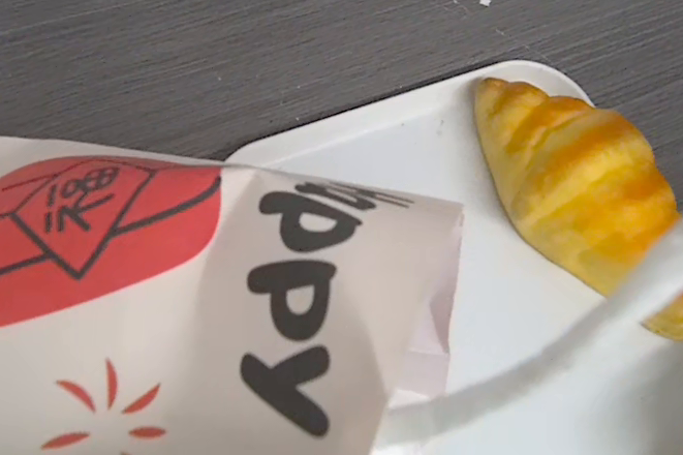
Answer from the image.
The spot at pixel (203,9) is 0mm above the tabletop.
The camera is 291mm above the tabletop.
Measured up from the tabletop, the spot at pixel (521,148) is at 36mm.
